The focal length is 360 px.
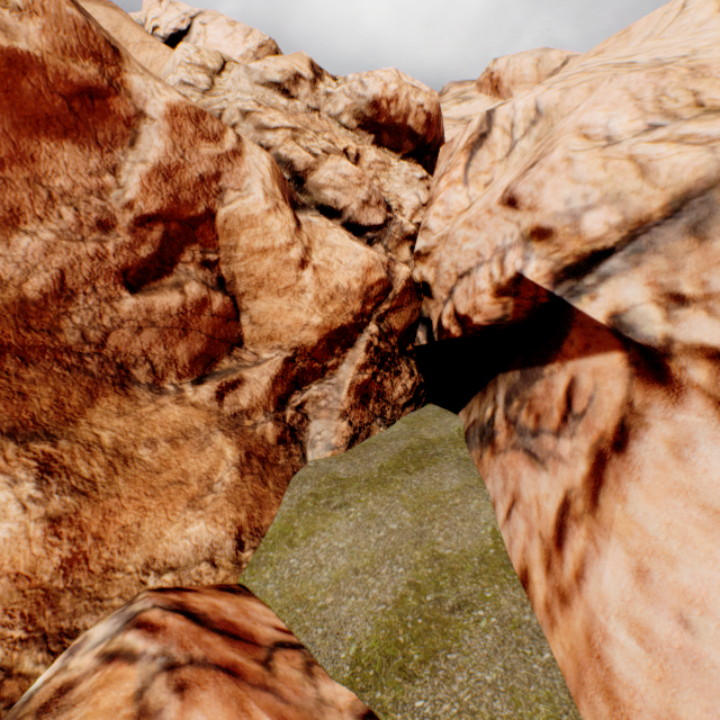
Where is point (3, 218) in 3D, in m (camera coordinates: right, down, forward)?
(-4.89, -1.94, 4.95)

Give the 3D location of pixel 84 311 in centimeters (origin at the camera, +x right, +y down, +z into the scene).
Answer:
(-443, -79, 580)

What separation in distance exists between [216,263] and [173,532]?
5043mm

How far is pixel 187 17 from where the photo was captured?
70.2 meters

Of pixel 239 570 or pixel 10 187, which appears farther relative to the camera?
pixel 239 570

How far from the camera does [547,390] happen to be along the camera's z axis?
6.51m

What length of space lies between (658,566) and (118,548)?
6.91 meters

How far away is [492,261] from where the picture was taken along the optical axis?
24.2 feet

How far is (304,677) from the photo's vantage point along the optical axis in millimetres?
4824

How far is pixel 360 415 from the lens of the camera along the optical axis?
33.5ft

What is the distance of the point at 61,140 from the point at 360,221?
6.07 metres

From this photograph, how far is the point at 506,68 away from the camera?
81.4 feet

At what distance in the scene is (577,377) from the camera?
571cm

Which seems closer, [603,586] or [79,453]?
[603,586]

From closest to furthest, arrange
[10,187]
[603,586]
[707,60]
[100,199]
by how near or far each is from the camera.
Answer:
[603,586] < [10,187] < [100,199] < [707,60]

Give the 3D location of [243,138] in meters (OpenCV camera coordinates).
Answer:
(-2.26, -4.30, 7.00)

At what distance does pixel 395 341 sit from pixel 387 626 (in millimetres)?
6649

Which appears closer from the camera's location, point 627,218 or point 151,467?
point 627,218

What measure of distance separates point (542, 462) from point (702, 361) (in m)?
2.82

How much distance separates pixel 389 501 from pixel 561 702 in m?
4.12

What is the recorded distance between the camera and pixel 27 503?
4.53 metres

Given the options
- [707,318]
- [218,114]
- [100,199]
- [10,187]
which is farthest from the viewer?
[218,114]

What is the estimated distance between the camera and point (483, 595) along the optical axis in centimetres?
571
